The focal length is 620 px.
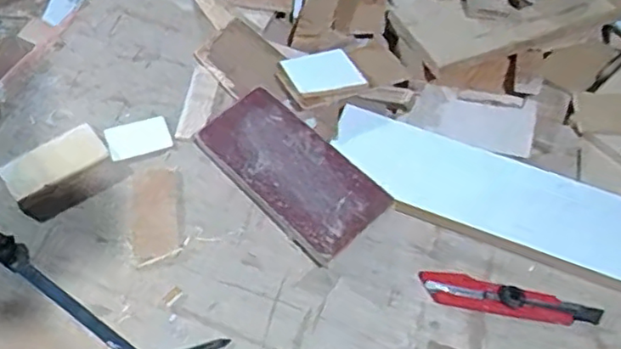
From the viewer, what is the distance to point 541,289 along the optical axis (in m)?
0.602

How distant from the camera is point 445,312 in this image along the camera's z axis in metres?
0.583

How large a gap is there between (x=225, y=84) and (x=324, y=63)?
0.114 m

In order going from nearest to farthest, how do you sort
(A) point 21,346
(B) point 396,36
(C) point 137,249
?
(A) point 21,346 → (C) point 137,249 → (B) point 396,36

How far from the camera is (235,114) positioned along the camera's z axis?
2.120 feet

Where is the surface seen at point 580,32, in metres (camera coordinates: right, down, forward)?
(0.321, -0.170, 0.760)

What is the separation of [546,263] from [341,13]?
35.5cm

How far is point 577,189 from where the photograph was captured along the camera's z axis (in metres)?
0.649

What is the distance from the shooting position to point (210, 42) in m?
0.700

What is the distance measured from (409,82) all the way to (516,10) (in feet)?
0.523

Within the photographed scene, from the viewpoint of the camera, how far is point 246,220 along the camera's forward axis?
609 mm

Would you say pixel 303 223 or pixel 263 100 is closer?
pixel 303 223

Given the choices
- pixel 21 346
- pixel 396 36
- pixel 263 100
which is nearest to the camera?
pixel 21 346

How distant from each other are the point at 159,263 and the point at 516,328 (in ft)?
1.092

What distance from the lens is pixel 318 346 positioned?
0.554m

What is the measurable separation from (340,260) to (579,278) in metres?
0.226

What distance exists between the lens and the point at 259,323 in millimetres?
559

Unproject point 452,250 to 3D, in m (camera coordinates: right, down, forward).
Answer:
(0.137, 0.073, 0.618)

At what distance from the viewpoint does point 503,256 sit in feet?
2.017

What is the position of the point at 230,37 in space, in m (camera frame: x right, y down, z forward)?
(-0.090, -0.154, 0.689)

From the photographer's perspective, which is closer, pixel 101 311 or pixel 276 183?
pixel 101 311

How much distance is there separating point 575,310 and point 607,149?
0.666ft

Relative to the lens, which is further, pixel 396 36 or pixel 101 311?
pixel 396 36
